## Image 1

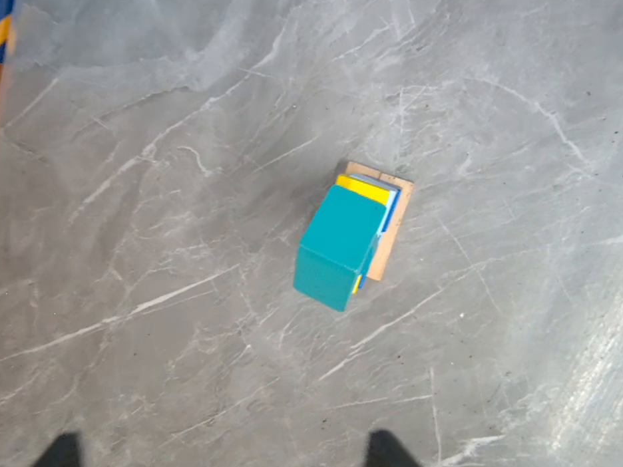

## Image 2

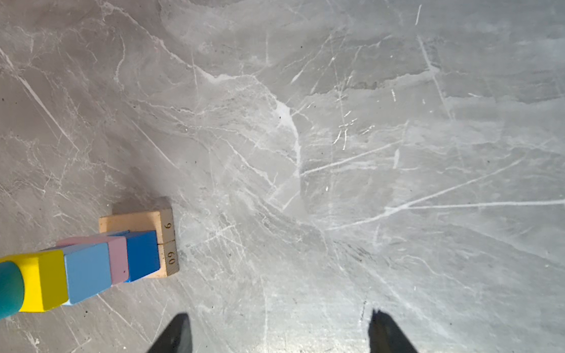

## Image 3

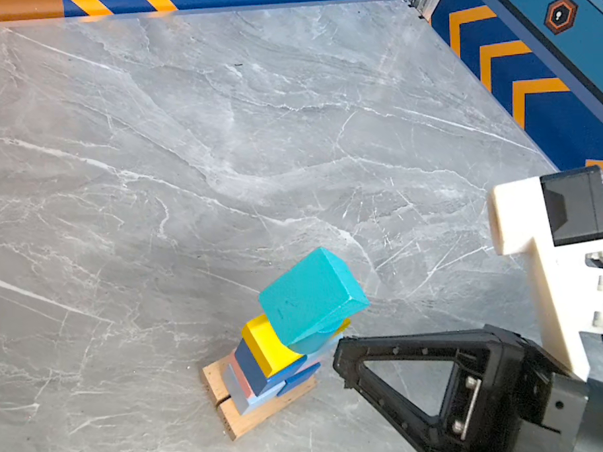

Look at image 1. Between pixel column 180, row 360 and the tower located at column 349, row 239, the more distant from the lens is pixel column 180, row 360.
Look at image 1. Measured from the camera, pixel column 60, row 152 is 43.2 centimeters away.
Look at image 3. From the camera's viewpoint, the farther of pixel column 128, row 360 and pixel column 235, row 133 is pixel column 235, row 133.
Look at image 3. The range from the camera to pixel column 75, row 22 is 49.5 centimeters.
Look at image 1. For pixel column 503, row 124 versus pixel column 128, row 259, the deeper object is pixel column 128, row 259.
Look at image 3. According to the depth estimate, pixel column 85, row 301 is 33.3 centimeters from the camera.
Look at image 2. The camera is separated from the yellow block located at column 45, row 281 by 20.6 centimeters.
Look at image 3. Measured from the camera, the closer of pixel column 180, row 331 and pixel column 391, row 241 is pixel column 180, row 331.
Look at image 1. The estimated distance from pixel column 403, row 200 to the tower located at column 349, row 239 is 14.1 centimeters.
